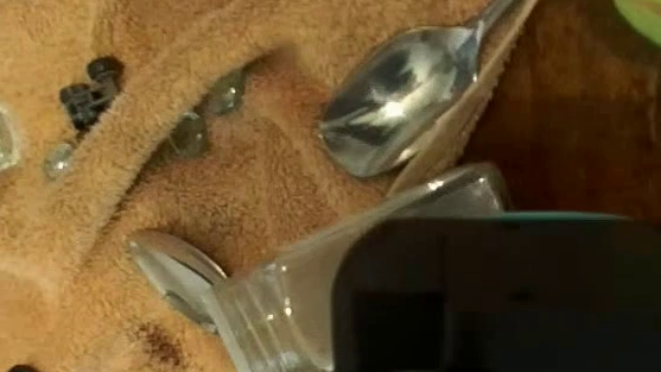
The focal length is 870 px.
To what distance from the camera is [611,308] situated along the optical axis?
13.7 cm

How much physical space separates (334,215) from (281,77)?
5.7 cm

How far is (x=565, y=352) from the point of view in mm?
136

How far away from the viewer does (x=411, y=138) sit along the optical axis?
309 millimetres

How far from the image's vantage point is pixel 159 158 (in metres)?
0.377

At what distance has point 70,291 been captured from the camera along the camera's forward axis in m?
0.407

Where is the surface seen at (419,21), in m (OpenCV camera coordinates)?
(0.031, -0.056, 0.307)

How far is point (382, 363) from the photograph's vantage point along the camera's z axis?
0.514 feet

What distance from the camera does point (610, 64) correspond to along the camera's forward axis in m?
0.289

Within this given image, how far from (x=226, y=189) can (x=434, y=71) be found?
0.114 m

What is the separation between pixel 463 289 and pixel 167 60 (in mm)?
219

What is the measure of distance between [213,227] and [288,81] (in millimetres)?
80

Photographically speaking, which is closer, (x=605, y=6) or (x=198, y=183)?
(x=605, y=6)

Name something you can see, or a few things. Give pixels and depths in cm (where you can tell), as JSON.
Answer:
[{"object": "clear jar", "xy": [283, 313]}, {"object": "metal spoon", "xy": [400, 96], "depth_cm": 30.5}]

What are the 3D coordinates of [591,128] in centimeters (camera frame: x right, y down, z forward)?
(9.1, -2.0, 29.7)

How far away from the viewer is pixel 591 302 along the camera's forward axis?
140mm

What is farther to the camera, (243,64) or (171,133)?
(171,133)

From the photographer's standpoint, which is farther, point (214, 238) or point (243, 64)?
point (214, 238)
